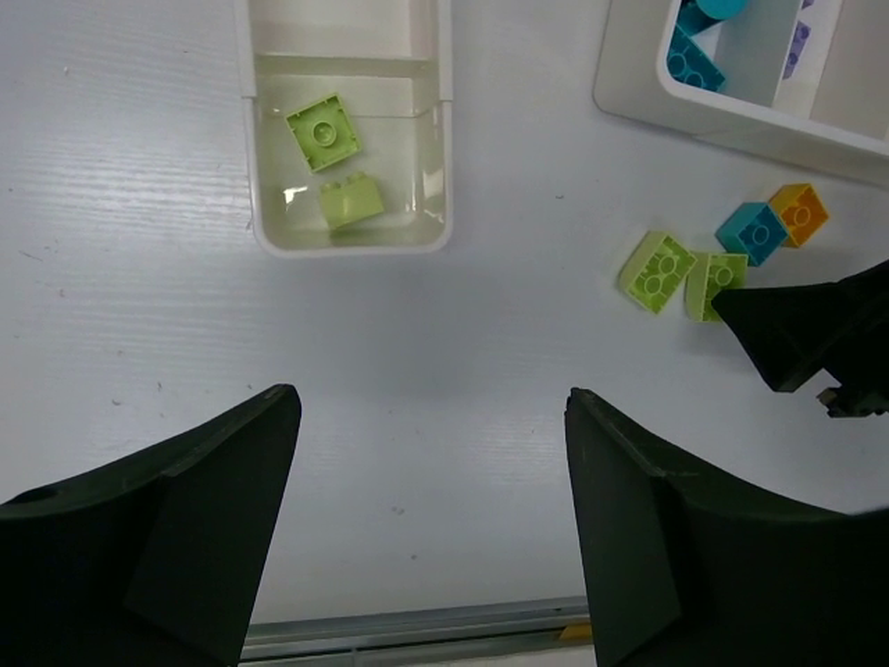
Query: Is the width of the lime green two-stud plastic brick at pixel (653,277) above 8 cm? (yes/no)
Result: no
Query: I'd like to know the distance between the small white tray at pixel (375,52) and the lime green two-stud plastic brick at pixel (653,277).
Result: 0.221 m
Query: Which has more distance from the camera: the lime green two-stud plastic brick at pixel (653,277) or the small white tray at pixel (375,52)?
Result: the lime green two-stud plastic brick
